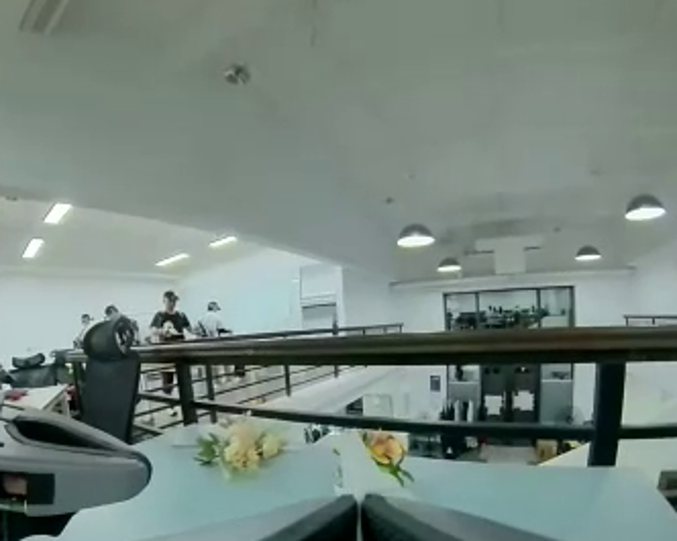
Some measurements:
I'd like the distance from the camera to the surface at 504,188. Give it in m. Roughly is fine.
4.45 m
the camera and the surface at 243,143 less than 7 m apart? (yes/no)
Yes
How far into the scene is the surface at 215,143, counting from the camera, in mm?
2932 mm
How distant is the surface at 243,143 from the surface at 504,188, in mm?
3712 mm
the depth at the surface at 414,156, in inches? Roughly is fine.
159 in
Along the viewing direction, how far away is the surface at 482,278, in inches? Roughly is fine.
240 in
